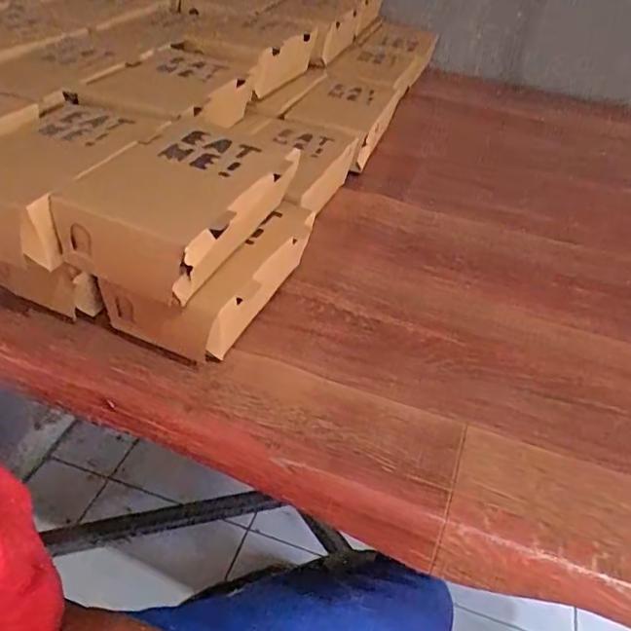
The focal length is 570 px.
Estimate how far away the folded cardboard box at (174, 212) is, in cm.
37.3
